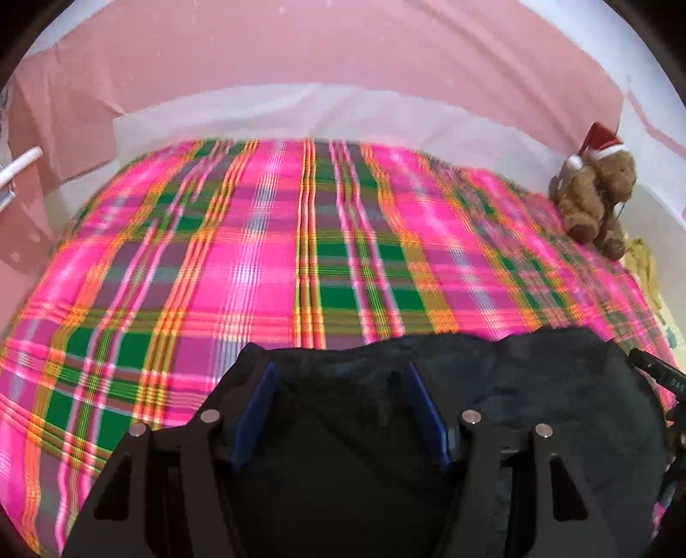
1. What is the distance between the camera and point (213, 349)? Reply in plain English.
I'd estimate 200 millimeters.
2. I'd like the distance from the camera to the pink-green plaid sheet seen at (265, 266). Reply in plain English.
278 millimeters.
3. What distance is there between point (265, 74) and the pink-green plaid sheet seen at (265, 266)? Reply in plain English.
~523 millimeters
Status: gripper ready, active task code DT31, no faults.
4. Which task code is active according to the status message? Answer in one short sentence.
The active task code is DT31.
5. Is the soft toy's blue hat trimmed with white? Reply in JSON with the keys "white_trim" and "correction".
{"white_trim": true, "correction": "The hat is red, not blue."}
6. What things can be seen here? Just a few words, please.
Plaid sheet, black cloth, teddy bear, black gripper
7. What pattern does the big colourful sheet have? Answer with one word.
Plaid
